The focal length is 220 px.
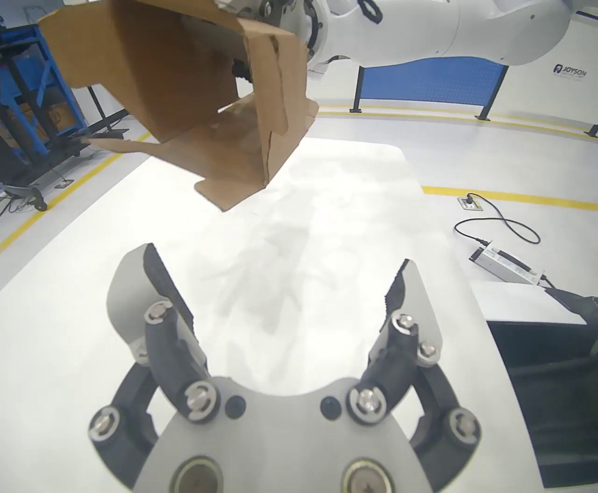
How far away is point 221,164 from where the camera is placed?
15.0 centimetres

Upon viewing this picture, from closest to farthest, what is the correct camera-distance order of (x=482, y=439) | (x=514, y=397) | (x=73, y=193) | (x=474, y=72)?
1. (x=482, y=439)
2. (x=514, y=397)
3. (x=73, y=193)
4. (x=474, y=72)

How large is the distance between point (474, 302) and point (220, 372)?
293 millimetres

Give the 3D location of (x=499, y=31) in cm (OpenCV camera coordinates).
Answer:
(27.5, -28.1, 24.4)

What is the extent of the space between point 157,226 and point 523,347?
816 mm

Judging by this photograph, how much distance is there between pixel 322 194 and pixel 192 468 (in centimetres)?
39.6

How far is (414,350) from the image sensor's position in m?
0.073

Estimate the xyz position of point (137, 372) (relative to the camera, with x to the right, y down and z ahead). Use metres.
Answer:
(-0.050, 0.041, 0.073)

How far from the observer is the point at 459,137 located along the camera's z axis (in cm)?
206.7

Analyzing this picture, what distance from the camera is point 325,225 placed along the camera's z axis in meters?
0.346

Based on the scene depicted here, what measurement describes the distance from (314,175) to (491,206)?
1.537 meters

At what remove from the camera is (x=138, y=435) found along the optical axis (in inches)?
2.37

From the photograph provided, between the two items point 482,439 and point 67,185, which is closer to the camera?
point 482,439

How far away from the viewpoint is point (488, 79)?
2.129 meters

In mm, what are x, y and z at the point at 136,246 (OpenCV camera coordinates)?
(-213, -7, 314)

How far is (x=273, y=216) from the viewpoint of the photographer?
14.21 inches

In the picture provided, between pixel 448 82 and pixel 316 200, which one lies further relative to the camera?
pixel 448 82

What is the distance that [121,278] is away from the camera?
84 mm

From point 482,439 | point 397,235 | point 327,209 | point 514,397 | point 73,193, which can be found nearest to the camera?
point 482,439

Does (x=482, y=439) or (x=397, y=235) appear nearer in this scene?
(x=482, y=439)

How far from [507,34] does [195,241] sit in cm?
50.2

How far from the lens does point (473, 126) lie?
225.9 centimetres

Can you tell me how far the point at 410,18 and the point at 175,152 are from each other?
0.316 meters
